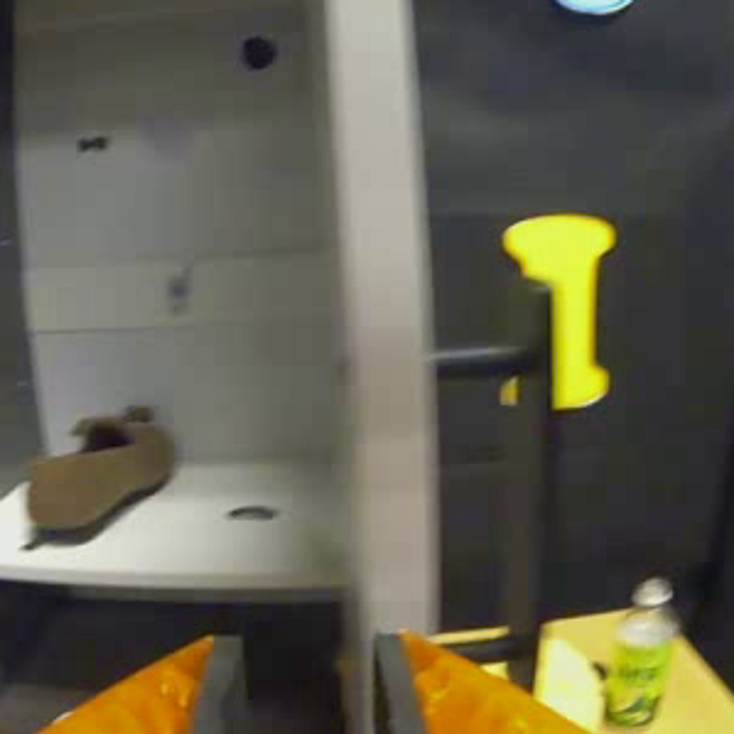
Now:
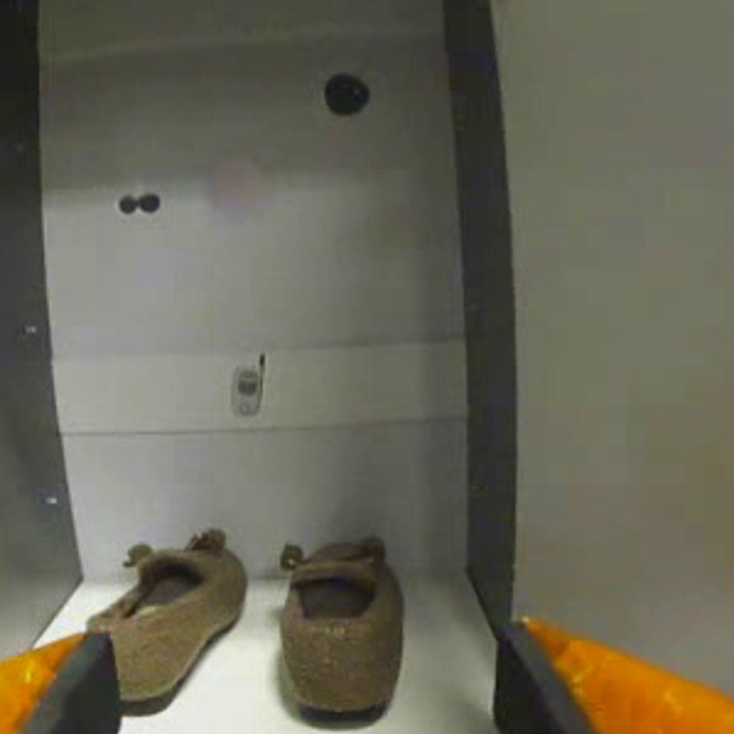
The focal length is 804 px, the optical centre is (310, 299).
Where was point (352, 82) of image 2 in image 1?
[263, 43]
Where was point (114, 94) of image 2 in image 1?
[75, 57]
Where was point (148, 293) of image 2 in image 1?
[100, 216]
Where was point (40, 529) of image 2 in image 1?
[11, 413]
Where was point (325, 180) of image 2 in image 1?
[241, 122]
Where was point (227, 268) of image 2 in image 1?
[162, 195]
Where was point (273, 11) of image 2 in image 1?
out of view
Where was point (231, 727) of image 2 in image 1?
[134, 543]
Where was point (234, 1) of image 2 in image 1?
out of view
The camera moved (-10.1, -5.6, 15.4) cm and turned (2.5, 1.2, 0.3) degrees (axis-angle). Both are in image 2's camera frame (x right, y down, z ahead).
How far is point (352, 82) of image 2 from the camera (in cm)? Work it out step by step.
Match in image 1: (263, 43)
Lens distortion: too large to triangulate
Depth ≈ 63.9 cm
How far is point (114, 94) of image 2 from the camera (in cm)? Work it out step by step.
Match in image 1: (75, 57)
Lens distortion: too large to triangulate
Depth ≈ 64.6 cm
